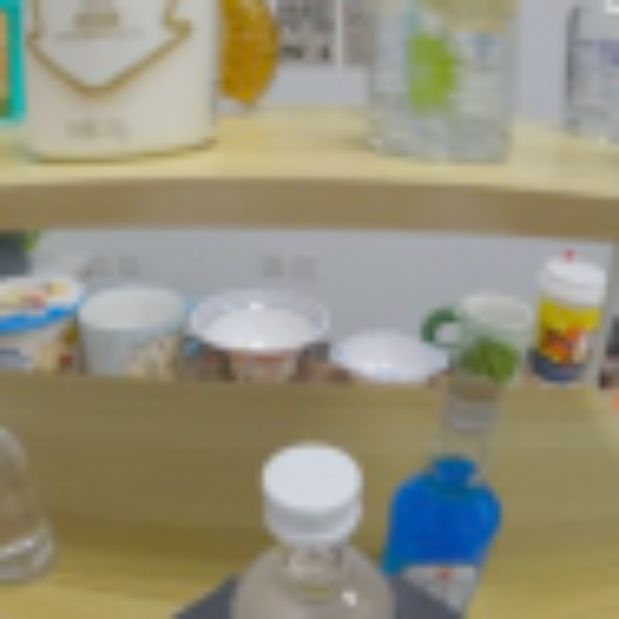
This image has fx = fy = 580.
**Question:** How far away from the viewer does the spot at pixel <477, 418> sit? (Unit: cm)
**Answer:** about 16.9 cm

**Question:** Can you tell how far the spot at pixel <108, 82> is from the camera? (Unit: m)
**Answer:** about 0.118 m

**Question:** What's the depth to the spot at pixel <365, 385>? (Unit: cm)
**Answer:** about 36.0 cm

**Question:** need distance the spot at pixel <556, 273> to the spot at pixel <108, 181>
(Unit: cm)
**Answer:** about 59.5 cm

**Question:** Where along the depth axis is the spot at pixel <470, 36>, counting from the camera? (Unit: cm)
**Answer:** about 11.8 cm

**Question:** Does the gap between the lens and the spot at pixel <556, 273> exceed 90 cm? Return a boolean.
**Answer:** false

